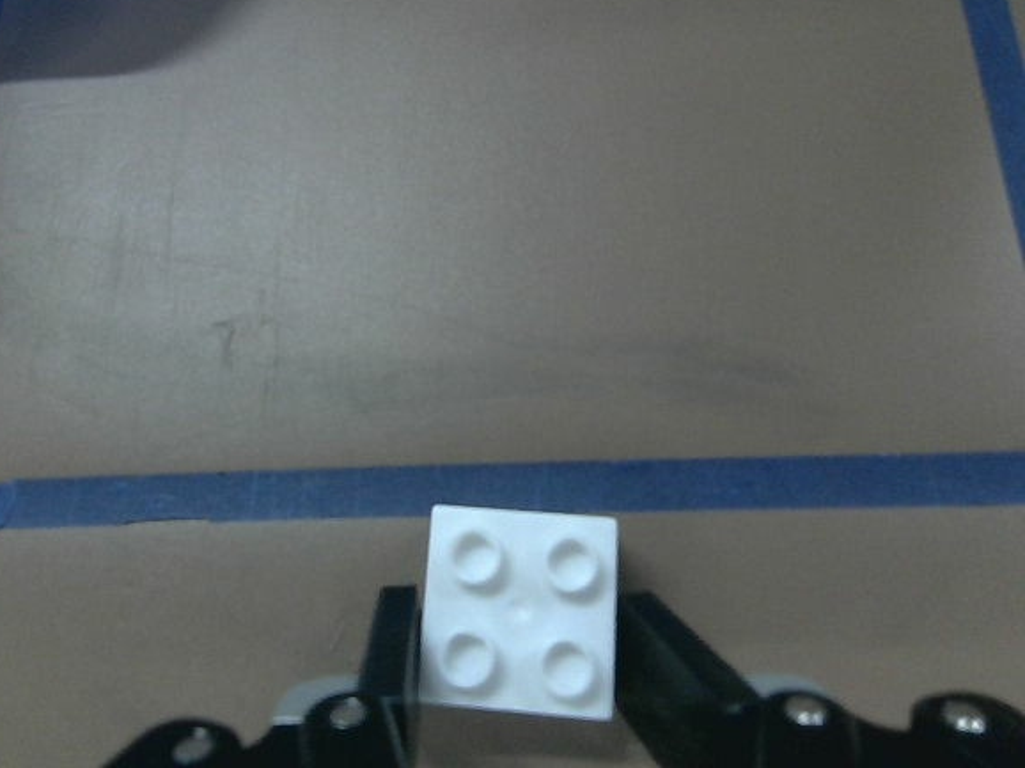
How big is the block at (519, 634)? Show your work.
True size ≈ 3.1 cm
Opposite edges: (514, 710), (528, 513)
Apparent size = sqrt((528 - 514)^2 + (710 - 513)^2) = 197 px
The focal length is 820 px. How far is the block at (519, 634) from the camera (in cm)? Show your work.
Depth = focal length * true size / apparent size = 820 * 3.1 / 197 = 12.9 cm
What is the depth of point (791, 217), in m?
0.174
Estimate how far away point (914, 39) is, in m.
0.184
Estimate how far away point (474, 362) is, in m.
0.170
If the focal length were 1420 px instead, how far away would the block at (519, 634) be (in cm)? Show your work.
Depth = focal length * true size / apparent size = 1420 * 3.1 / 197 = 22.3 cm
